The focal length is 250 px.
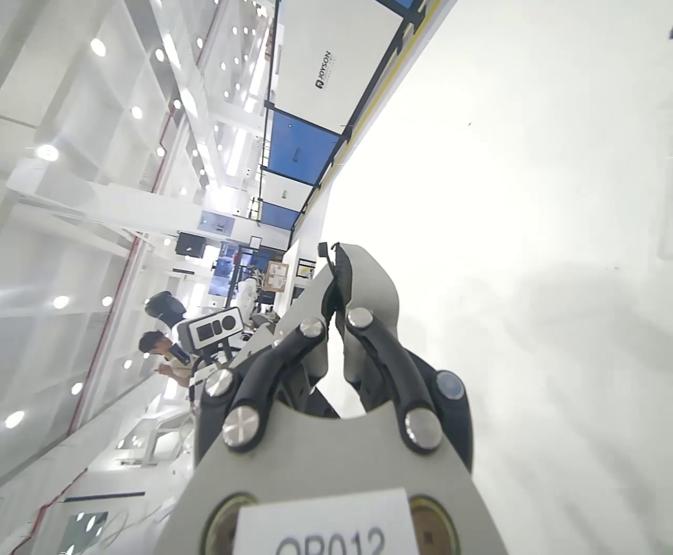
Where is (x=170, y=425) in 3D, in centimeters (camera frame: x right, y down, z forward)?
(-345.1, 323.8, 472.9)

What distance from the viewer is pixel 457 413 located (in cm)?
6.3

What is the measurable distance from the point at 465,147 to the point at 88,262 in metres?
6.084

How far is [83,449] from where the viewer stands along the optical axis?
3872 millimetres

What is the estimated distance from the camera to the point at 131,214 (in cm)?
422.9

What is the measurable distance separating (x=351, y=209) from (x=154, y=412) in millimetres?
6845

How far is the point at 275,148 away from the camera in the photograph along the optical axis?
3.595m

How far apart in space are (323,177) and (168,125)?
3.625 metres

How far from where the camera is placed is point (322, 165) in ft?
12.744

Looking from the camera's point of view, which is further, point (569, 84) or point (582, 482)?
point (569, 84)

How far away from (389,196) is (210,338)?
320 mm

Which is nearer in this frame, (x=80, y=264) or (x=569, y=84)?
(x=569, y=84)

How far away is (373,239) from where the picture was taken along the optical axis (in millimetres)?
398

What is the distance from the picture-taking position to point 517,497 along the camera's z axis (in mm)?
141

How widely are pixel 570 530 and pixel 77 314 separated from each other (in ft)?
20.494

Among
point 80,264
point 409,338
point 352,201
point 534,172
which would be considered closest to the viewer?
point 534,172

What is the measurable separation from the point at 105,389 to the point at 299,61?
6.860 meters

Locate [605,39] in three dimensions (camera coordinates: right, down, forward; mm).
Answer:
(166, -143, 146)

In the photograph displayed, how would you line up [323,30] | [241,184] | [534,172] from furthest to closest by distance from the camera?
[241,184]
[323,30]
[534,172]

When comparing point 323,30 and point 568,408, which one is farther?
point 323,30

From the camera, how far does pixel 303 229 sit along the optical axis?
4961 millimetres

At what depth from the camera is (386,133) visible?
44.4cm

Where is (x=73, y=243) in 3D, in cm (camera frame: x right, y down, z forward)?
(-446.8, -38.9, 387.6)
